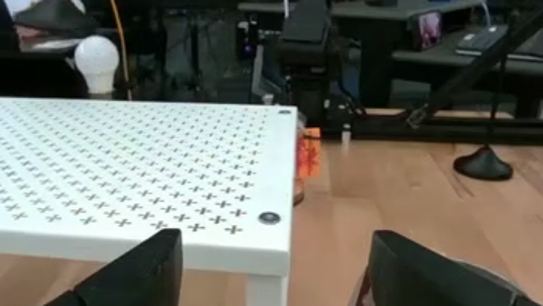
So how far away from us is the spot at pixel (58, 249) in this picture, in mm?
207 millimeters or so.

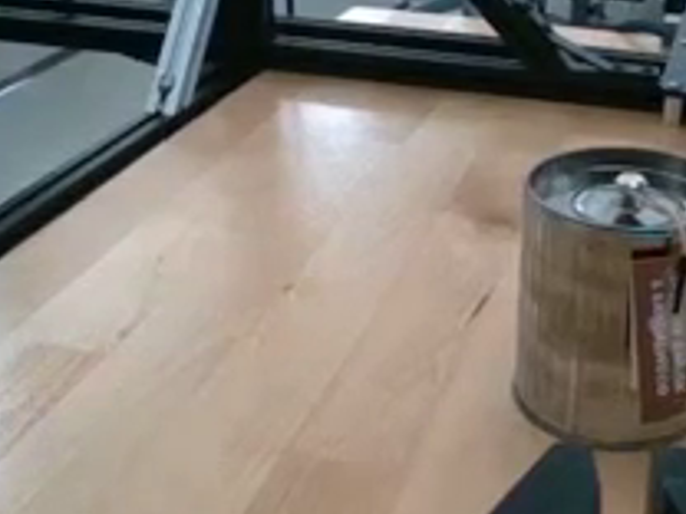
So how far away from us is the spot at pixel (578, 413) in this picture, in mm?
384 millimeters or so.

